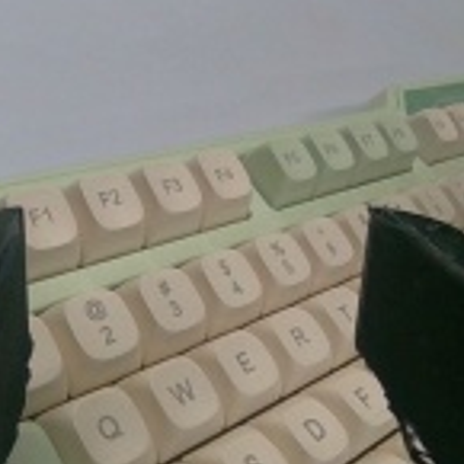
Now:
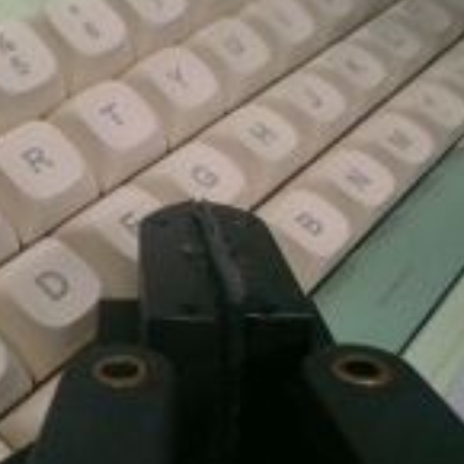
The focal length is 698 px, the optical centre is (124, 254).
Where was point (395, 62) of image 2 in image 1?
out of view
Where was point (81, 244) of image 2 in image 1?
[331, 404]
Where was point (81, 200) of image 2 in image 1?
[323, 371]
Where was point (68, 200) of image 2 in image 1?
[317, 369]
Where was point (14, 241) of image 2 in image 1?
[281, 392]
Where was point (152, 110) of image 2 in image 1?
hidden
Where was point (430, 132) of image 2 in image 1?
out of view
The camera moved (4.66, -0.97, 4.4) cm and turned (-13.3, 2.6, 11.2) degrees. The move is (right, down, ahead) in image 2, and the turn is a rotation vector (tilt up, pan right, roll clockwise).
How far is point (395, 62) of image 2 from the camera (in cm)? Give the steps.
Same point in image 1: out of view, so can't triangulate
Depth by eye ≈ 16.4 cm
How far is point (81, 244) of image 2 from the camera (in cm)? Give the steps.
Same point in image 1: (331, 404)
Lens distortion: small
Corrected for the turn = (331, 404) rotated by (13.3, -2.6, -11.2) degrees = (303, 201)
Disparity in x = 303 - 81 = 222 px
Pixels from centre = 303 - 124 = 179 px
Depth = (focal length * move right - pixels from centre * move ahead) / disparity = (698 * 4.66 - 179 * 4.4) / 222 = (3252.68 - 787.6) / 222 = 2465.08 / 222 = 11.1 cm
